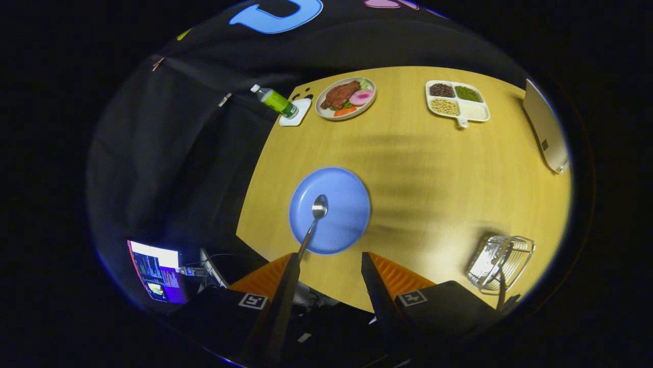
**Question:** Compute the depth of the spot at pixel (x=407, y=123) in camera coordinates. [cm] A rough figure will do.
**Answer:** 34 cm

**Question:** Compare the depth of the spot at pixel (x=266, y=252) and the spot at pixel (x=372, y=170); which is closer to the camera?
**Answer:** the spot at pixel (x=372, y=170)

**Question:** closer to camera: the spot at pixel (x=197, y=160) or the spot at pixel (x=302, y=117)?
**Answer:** the spot at pixel (x=302, y=117)

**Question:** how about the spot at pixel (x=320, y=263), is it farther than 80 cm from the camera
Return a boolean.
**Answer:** false

